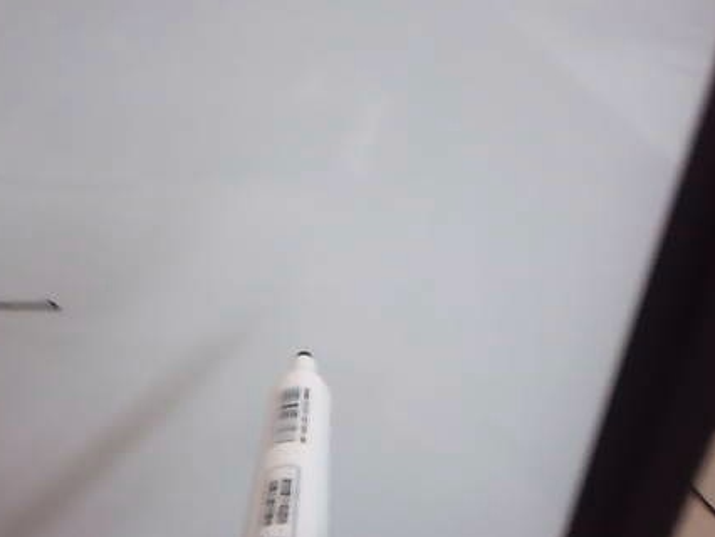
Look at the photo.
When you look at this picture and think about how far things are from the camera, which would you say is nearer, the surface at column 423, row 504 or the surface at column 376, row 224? the surface at column 376, row 224
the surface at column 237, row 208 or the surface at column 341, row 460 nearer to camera the surface at column 237, row 208
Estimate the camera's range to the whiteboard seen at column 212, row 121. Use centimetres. 25.6 cm
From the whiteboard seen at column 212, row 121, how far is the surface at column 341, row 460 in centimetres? 14.5 cm
